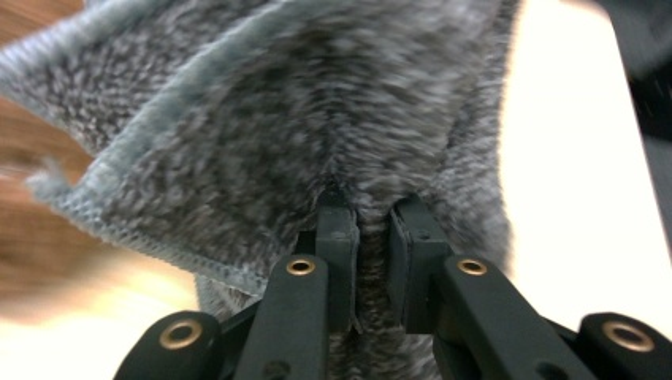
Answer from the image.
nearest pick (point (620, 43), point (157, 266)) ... point (157, 266)
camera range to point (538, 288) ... 182 mm
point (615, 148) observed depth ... 240 mm
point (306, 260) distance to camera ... 74 mm
